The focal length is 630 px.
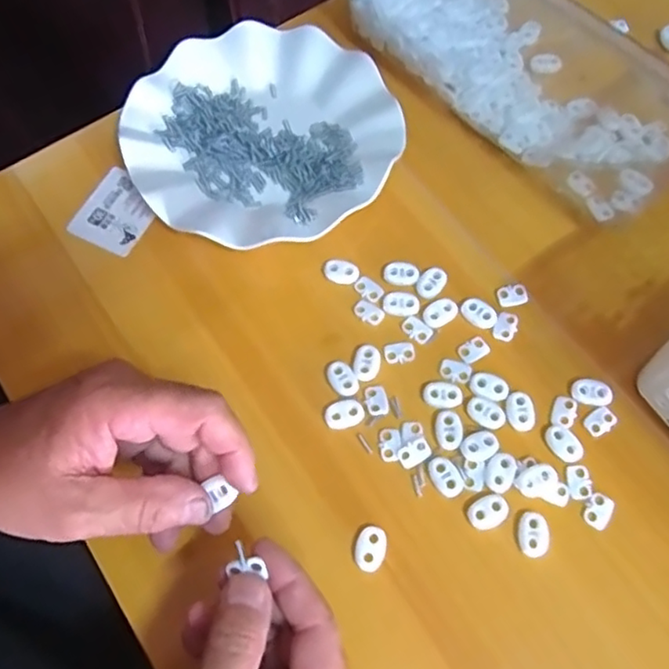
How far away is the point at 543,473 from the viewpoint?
0.353m

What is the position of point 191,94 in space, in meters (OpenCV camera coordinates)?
(-0.103, -0.174, 0.449)

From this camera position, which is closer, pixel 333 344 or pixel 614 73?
pixel 333 344

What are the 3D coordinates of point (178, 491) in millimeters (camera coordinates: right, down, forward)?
(-69, 69, 277)

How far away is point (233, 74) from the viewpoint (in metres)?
0.461

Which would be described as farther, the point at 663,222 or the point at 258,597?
the point at 663,222

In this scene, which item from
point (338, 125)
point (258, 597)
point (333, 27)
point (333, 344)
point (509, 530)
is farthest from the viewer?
point (333, 27)

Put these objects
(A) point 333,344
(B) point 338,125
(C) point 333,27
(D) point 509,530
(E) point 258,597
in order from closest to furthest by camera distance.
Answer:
(E) point 258,597
(D) point 509,530
(A) point 333,344
(B) point 338,125
(C) point 333,27

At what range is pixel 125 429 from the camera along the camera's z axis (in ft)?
0.876

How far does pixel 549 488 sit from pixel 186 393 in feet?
0.683

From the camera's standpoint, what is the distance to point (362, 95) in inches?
17.43

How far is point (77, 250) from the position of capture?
0.421 metres

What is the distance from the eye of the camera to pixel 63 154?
445 millimetres

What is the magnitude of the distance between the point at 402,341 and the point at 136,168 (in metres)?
0.211

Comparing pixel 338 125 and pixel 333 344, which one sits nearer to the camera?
pixel 333 344

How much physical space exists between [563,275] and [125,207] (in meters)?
0.298

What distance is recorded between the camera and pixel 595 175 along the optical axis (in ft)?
1.385

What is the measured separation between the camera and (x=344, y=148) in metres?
0.437

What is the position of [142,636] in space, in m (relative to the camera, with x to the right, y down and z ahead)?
(-0.099, 0.156, 0.324)

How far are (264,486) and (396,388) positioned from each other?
3.80 inches

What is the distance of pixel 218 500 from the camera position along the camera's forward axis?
0.292 metres

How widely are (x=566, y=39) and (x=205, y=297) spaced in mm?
328

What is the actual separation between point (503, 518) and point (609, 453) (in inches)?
2.90
